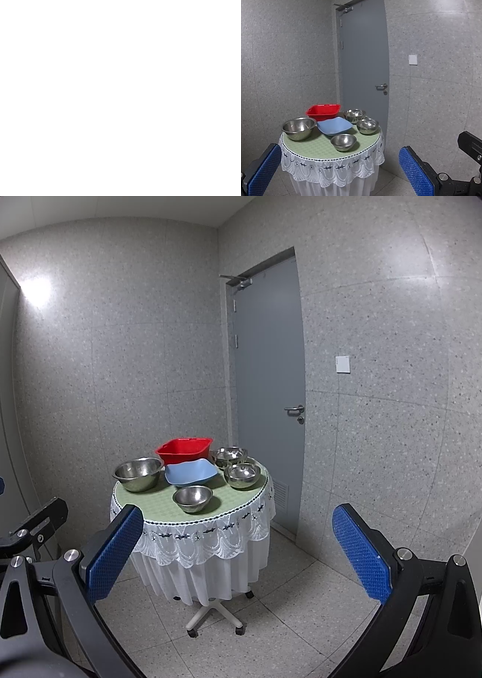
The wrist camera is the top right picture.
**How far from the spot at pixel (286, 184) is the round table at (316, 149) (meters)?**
1.259

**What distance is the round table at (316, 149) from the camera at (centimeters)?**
63.3

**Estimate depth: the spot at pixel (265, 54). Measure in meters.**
1.332

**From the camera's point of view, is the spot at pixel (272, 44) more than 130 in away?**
no

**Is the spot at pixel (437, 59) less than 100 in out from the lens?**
yes

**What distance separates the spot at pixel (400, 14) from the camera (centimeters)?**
120.0

